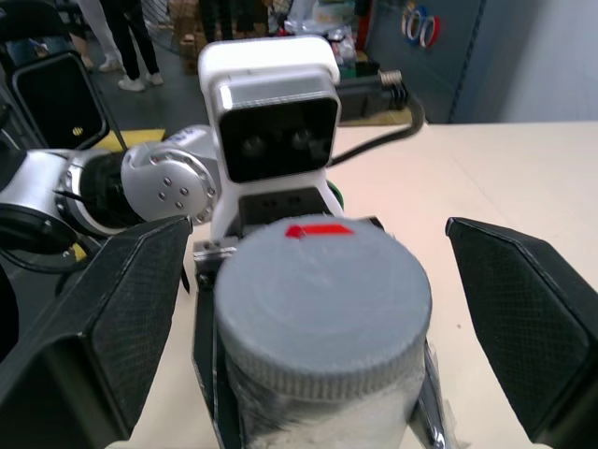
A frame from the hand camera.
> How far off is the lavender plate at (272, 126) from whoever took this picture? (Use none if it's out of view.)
none
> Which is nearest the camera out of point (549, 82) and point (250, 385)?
The closer one is point (250, 385).
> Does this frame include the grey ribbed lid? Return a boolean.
True
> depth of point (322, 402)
Looks like 2.5 inches.
